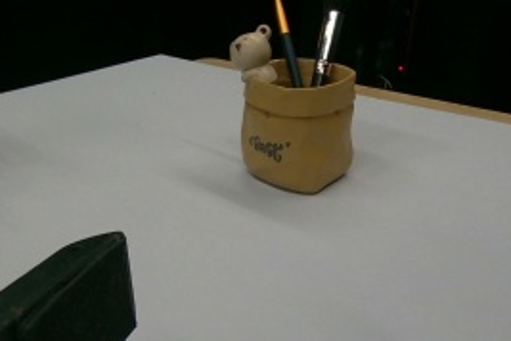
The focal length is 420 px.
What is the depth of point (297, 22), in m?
1.444
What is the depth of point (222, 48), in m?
1.541
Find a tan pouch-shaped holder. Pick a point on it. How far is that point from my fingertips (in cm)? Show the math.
Where the fingertips would meet: pixel (330, 254), depth ≈ 11.2 cm
Tan pouch-shaped holder: pixel (297, 119), depth ≈ 26.9 cm
Ahead = object depth - fingertip depth = 26.9 - 11.2 = 15.7 cm
Right of the fingertips ≈ -0.9 cm
Down from the fingertips ≈ -7.7 cm
Distance = sqrt(ahead^2 + right^2 + down^2) = sqrt(15.7^2 + (-0.9)^2 + (-7.7)^2) = 17.5 cm
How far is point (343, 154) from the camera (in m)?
0.300
